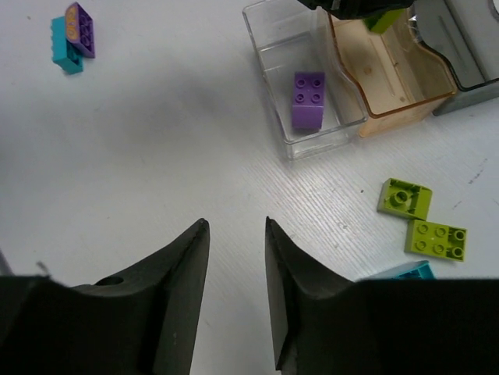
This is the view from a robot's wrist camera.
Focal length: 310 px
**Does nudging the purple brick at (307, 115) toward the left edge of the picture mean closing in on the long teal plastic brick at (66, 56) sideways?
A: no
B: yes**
B

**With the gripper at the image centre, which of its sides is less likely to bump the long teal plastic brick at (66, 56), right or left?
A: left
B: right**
B

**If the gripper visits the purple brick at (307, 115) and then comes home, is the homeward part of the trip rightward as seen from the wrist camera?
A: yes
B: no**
B

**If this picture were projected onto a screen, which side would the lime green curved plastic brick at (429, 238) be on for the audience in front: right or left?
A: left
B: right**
B

